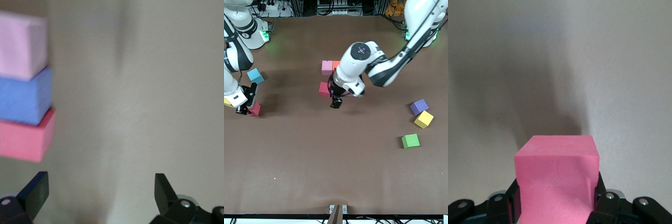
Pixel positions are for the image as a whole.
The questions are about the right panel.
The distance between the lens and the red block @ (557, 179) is 124mm.
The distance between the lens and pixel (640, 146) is 215mm.
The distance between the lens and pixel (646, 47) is 202mm.
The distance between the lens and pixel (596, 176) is 122mm.
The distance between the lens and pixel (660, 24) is 198mm.
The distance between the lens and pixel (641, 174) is 218mm.
